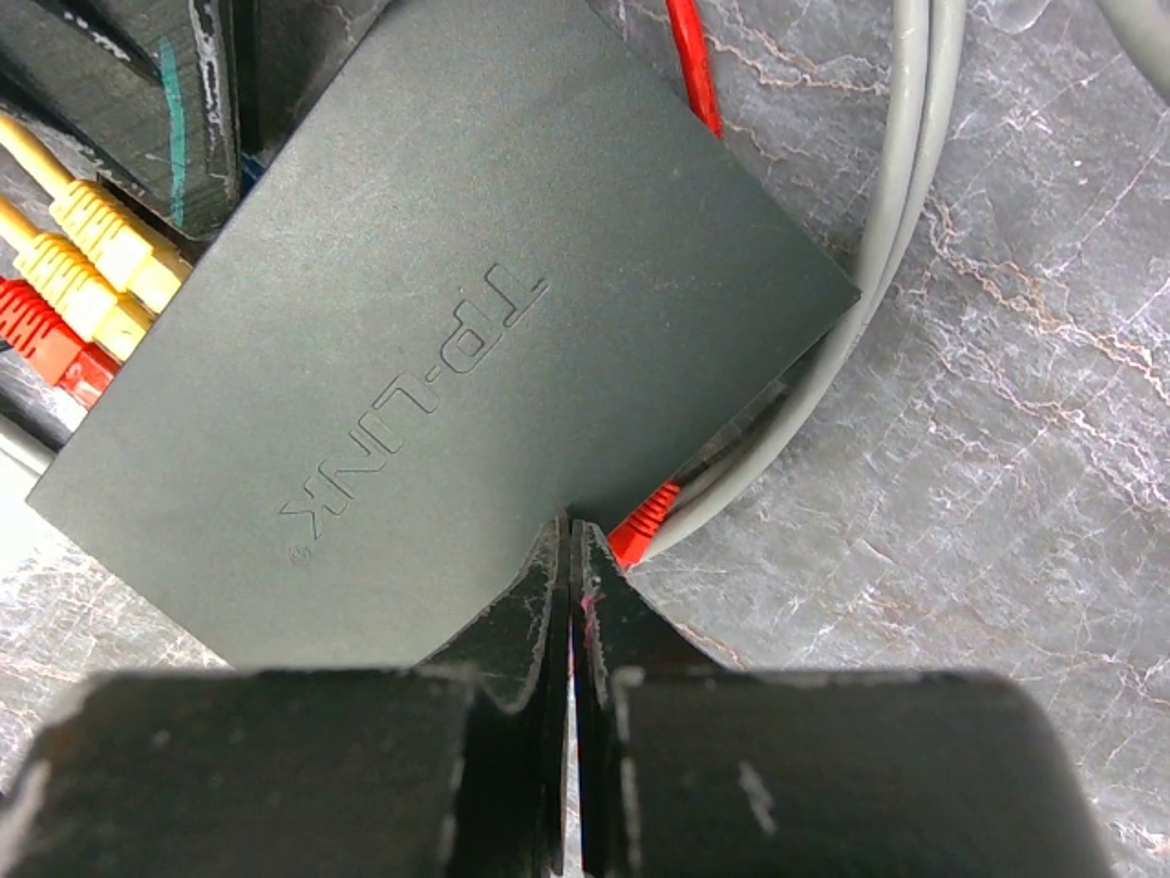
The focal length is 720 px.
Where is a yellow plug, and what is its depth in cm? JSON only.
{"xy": [139, 264], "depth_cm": 15.0}
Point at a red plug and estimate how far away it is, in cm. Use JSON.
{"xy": [70, 364], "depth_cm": 15.8}
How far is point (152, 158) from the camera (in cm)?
13.0
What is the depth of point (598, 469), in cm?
14.7
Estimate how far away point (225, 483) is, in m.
0.152
